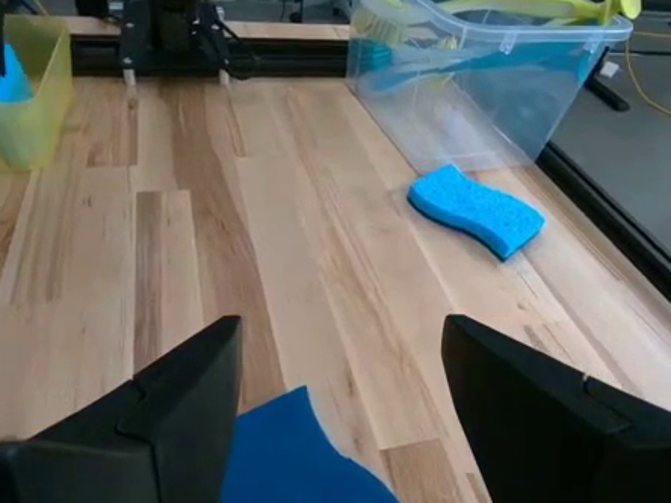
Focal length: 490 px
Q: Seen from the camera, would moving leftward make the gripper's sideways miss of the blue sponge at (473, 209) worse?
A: Yes.
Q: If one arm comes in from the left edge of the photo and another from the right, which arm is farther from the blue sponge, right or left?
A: Left.
